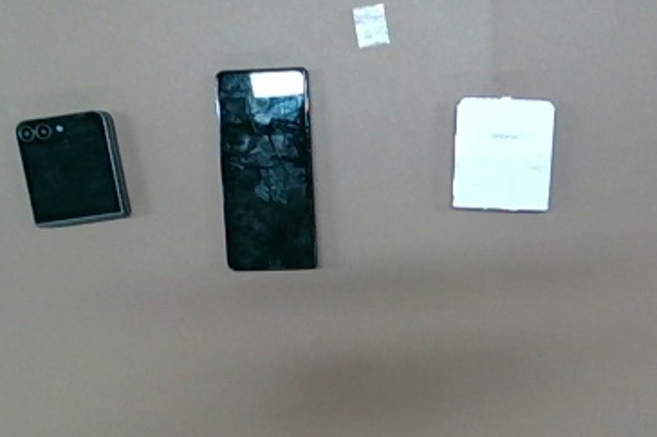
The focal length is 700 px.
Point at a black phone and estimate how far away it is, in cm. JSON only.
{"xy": [73, 168], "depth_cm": 54.2}
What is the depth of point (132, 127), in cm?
55.0
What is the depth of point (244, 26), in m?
0.534
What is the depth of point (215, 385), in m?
0.586
